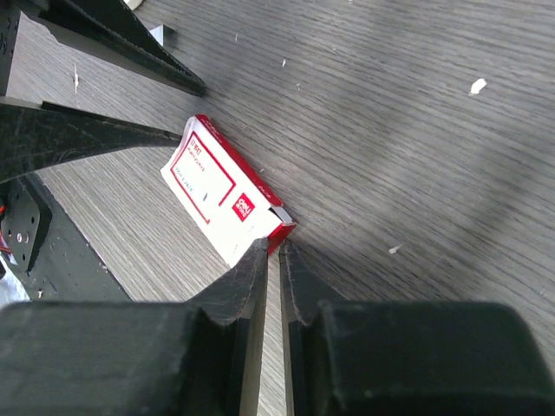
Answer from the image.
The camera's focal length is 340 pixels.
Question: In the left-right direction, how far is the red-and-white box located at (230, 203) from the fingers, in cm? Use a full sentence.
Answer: Taken left-right from the claw, the red-and-white box located at (230, 203) is located 2.0 cm left.

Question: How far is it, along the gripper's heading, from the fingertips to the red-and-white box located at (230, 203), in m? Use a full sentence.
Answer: The approach depth from the fingertips to the red-and-white box located at (230, 203) is about 0.021 m.

